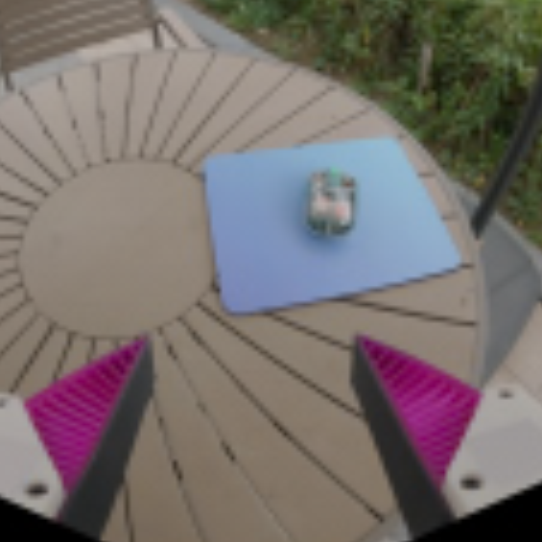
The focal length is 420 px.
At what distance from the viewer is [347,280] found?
0.42 meters

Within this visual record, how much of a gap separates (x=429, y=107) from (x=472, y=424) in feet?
5.55

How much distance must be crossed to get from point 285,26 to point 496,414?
2.29 meters

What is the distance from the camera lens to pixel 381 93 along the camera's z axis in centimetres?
164.7

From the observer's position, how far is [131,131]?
1.756ft

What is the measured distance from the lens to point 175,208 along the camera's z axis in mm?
468

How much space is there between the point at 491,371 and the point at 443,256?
0.82 metres

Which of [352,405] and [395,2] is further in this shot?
[395,2]

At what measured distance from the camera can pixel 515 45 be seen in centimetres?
111.9

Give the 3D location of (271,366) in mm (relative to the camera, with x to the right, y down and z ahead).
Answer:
(1, 89, 380)

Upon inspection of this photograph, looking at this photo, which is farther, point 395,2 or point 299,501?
point 395,2

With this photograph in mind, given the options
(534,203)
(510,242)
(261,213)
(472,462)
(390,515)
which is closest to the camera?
(472,462)

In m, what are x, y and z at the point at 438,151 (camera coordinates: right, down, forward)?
(0.695, -0.464, 1.575)

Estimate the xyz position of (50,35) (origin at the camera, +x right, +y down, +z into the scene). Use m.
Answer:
(-0.605, -0.610, 0.891)

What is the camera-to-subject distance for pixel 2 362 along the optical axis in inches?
13.99

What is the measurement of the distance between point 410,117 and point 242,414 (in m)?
1.58

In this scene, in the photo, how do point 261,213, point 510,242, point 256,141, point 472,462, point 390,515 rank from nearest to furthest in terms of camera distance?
point 472,462, point 390,515, point 261,213, point 256,141, point 510,242

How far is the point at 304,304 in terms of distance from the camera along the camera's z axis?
0.41 m

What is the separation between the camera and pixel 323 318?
40.6cm

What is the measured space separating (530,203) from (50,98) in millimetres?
1535

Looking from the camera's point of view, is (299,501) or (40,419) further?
(299,501)

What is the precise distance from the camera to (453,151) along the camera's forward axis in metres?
1.54
